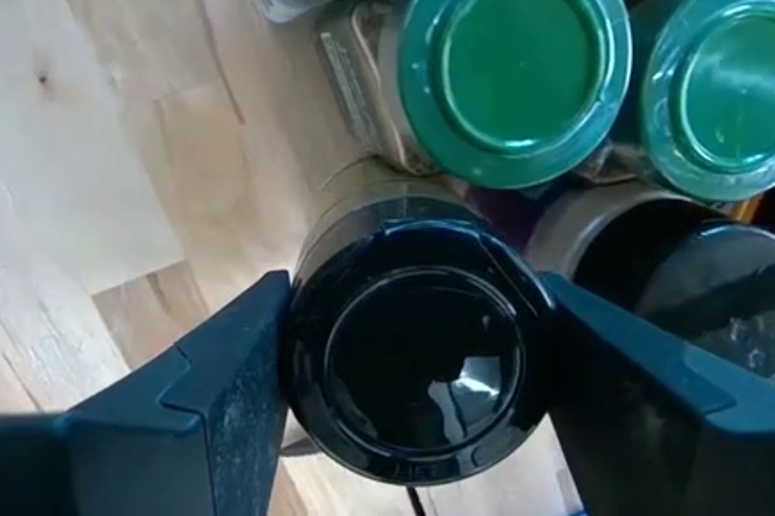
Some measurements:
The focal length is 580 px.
[request] The black-lidded jar at 416,354 sideways from the fingers: how far?
[reply] Left 0.2 centimeters.
[request] If I'm looking through this camera, how far away is the black-lidded jar at 416,354?
[reply] 8.9 centimeters.
